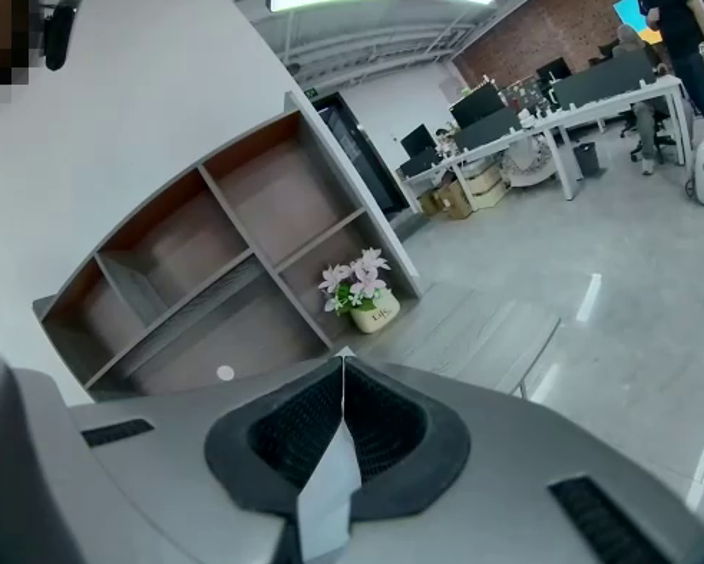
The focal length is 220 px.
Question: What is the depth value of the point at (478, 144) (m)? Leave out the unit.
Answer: 1.91

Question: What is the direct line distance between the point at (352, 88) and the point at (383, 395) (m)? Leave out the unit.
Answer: 4.51

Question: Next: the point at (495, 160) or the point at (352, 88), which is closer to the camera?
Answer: point at (495, 160)

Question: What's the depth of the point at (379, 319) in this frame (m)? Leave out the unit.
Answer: 0.54

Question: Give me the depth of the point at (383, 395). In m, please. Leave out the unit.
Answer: 0.09

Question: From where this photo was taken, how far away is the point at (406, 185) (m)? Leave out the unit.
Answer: 3.56

